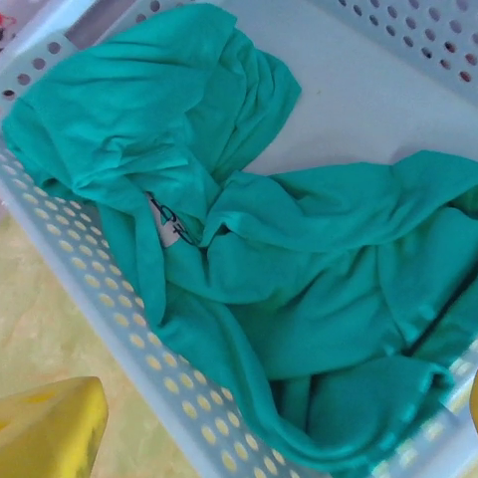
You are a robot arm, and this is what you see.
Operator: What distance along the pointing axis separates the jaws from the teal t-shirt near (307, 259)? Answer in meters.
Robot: 0.13 m
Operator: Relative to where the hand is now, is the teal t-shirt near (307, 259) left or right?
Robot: Right
